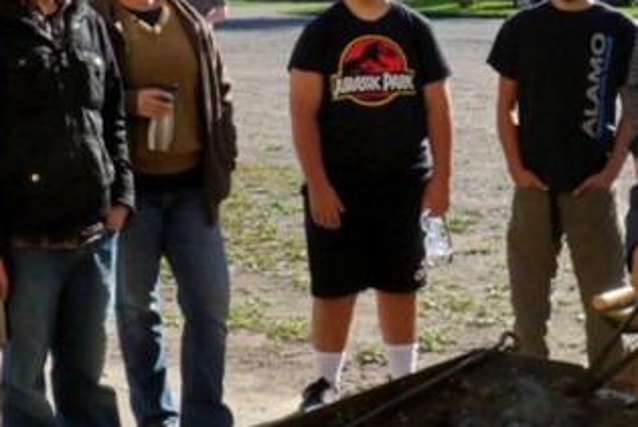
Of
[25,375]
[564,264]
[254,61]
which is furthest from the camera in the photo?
[254,61]

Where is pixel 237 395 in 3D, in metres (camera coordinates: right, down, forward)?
(-0.31, 0.70, 5.71)

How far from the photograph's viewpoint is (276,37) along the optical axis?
25068mm

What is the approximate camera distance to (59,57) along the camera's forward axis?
13.6 feet

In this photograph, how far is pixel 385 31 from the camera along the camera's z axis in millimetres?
4949

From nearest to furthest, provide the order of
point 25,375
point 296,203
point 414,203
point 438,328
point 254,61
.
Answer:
point 25,375 → point 414,203 → point 438,328 → point 296,203 → point 254,61

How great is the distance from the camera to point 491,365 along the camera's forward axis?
2234 millimetres

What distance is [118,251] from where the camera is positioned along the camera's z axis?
193 inches

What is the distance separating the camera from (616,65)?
4967 millimetres

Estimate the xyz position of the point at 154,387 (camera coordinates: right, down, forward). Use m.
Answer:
(-0.55, 0.59, 5.04)

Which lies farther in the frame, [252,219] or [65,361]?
[252,219]

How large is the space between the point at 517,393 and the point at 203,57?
2.88 metres

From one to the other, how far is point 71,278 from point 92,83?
56 cm

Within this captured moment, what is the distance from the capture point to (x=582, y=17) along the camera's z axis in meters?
5.03

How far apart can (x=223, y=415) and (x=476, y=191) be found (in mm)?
5581

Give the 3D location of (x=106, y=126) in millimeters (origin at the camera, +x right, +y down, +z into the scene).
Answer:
(-615, -250, 4427)

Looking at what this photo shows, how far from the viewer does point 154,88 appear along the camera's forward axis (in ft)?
15.4

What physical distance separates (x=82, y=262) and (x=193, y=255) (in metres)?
0.65

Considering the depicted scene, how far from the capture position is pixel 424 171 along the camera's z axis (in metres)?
5.01

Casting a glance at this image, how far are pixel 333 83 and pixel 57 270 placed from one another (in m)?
1.19

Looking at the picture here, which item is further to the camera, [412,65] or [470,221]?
[470,221]

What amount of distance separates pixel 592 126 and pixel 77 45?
5.75 feet

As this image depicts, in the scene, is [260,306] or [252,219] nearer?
[260,306]
